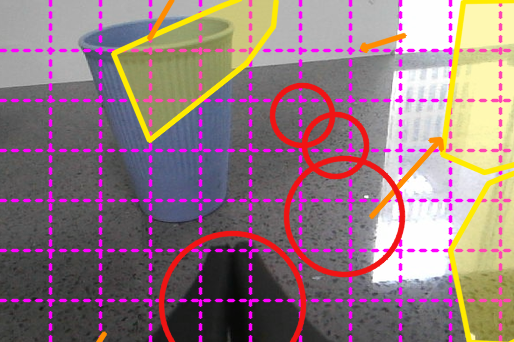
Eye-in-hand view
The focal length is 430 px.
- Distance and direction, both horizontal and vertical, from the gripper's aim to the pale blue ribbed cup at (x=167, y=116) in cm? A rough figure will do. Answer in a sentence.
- Move 3 cm left and 1 cm up to align with the pale blue ribbed cup at (x=167, y=116).
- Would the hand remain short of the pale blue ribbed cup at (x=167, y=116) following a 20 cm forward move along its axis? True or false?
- false
